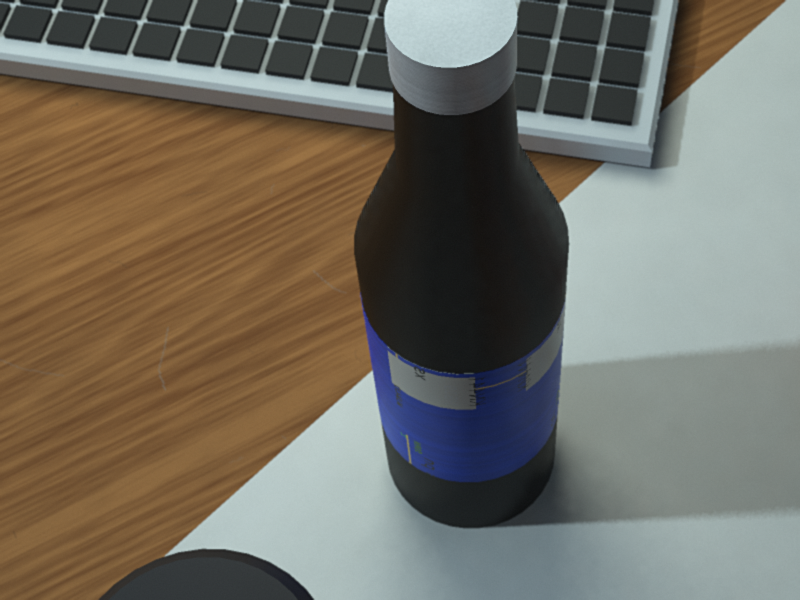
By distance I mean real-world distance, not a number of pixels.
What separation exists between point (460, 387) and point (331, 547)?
11.7 centimetres

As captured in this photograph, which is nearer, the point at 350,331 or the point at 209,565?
the point at 209,565

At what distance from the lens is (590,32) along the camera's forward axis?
609 mm

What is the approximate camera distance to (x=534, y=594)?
20.01 inches

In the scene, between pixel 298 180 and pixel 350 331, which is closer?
pixel 350 331

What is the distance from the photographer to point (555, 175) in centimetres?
59.6

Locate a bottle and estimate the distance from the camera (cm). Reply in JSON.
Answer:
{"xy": [462, 272], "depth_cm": 39.0}

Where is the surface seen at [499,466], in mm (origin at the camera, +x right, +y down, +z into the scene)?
(32, 53, 480)

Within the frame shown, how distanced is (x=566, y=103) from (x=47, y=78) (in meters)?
0.22

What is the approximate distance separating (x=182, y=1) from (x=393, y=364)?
25.9 cm

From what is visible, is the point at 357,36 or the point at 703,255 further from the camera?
the point at 357,36

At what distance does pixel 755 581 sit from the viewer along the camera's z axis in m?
0.51

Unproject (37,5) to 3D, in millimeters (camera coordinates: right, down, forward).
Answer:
(-154, -125, 638)

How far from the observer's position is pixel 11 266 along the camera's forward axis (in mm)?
589

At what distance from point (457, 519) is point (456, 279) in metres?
0.15

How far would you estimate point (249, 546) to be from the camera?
1.716 feet

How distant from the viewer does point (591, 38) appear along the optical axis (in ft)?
1.99

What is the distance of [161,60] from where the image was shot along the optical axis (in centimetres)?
61.9
